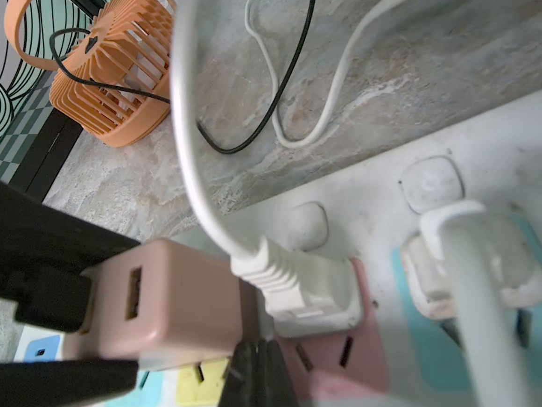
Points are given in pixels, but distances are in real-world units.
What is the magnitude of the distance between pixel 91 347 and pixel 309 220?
84mm

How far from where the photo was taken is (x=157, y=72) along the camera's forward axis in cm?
26.2

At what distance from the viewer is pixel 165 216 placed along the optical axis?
0.742 ft

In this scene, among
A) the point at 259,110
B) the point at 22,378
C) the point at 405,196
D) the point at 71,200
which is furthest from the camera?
the point at 71,200

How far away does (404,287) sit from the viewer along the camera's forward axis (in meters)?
0.10

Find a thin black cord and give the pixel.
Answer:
(299, 46)

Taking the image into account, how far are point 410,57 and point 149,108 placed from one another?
0.689 feet

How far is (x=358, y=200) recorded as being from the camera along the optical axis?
0.385 ft

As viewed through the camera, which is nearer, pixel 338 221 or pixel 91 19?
pixel 338 221

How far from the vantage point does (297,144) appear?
7.01 inches

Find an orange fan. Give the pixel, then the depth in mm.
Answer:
[110,65], 247 mm

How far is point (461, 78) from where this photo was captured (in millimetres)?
143

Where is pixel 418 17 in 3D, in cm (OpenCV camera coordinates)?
(7.8, -9.3, 16.7)

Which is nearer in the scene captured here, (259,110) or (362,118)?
(362,118)

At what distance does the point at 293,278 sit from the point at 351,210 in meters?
0.04

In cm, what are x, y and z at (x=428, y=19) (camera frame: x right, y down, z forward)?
(8.2, -9.0, 16.3)

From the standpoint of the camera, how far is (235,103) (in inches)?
9.19

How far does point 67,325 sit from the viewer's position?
0.10m
